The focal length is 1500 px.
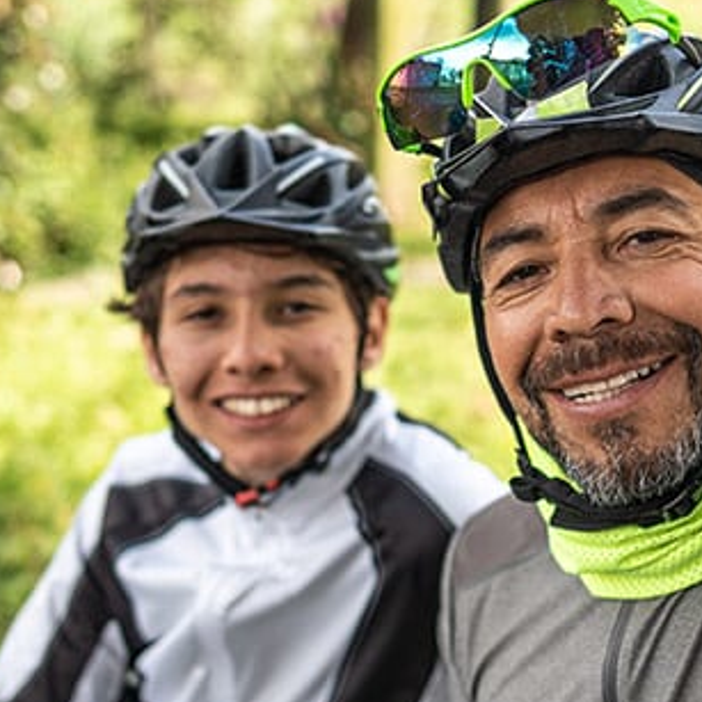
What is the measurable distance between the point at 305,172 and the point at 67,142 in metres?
9.16

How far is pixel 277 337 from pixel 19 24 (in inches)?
299

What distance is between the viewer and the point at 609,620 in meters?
2.03

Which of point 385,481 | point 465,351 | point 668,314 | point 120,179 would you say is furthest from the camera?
point 120,179

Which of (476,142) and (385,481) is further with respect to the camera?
(385,481)

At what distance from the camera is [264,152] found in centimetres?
290

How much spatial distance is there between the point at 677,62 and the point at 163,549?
1.34m

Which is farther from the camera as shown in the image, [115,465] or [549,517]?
[115,465]

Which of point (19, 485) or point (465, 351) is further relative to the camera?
point (465, 351)

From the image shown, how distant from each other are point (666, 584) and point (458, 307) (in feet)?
20.8

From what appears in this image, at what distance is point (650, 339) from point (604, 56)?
415 mm

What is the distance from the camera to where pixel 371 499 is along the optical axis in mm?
2702

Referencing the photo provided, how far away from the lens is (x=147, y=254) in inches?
113

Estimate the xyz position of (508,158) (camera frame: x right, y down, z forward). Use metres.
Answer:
(0.21, -0.25, 2.01)

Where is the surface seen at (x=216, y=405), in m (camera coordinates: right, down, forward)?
(-0.25, 0.10, 2.76)

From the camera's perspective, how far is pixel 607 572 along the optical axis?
6.66 feet

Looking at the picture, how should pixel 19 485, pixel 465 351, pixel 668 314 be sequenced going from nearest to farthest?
pixel 668 314 < pixel 19 485 < pixel 465 351

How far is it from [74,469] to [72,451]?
18 cm

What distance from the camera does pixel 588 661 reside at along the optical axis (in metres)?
2.03

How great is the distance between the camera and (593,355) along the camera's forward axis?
199cm

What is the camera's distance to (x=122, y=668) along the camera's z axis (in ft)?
9.36

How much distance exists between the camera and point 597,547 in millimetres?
2022

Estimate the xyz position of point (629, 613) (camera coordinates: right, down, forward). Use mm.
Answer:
(375, 353, 1994)
